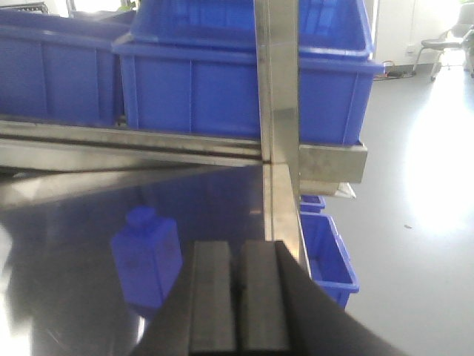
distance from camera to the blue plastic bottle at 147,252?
12.2 inches
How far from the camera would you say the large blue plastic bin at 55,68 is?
27.2 inches
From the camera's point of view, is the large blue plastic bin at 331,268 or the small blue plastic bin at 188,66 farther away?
the large blue plastic bin
